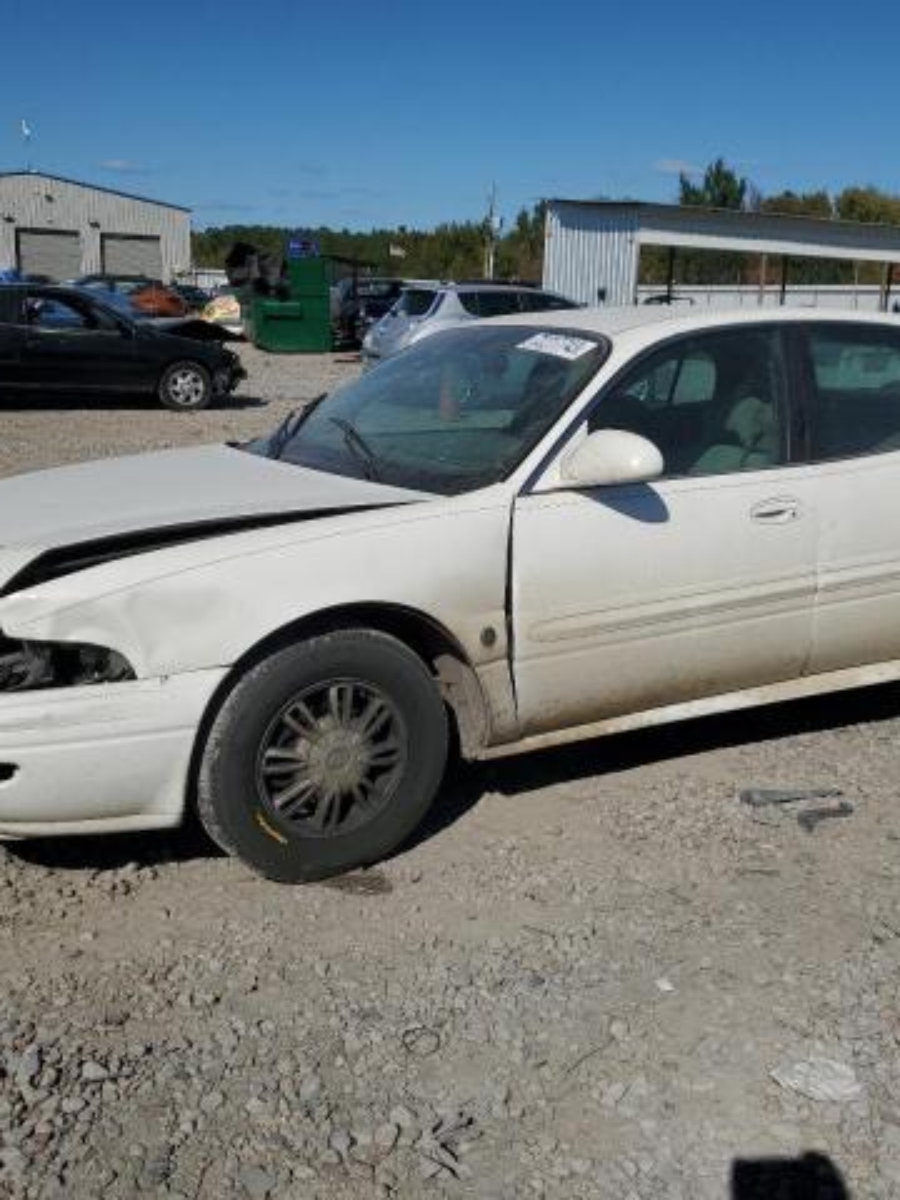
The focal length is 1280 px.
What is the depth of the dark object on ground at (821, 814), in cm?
422.3
